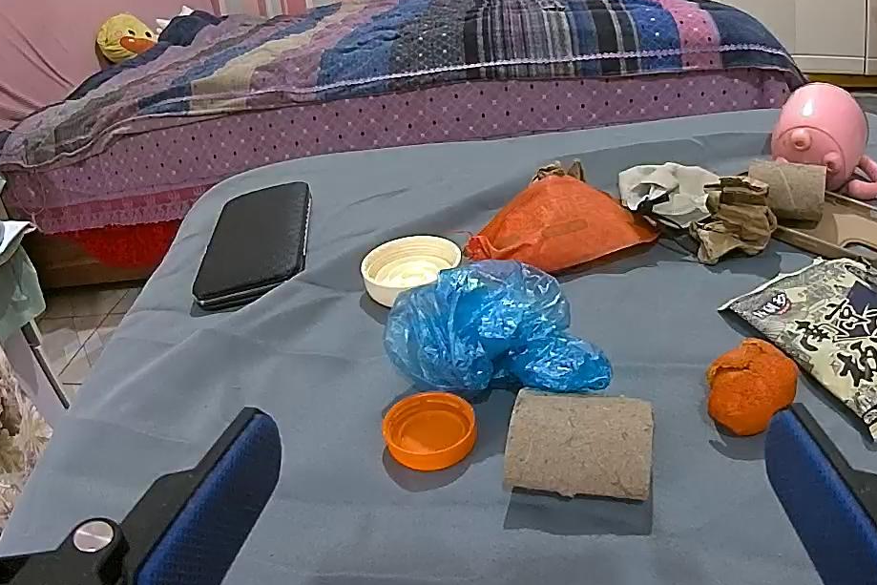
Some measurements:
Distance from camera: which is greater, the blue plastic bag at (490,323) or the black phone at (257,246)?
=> the black phone
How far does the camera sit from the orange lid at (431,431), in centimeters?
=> 24.6 cm
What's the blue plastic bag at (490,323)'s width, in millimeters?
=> 56 mm
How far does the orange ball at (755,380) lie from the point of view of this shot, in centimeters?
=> 22.5 cm
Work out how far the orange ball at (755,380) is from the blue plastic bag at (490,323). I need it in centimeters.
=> 11.4 cm
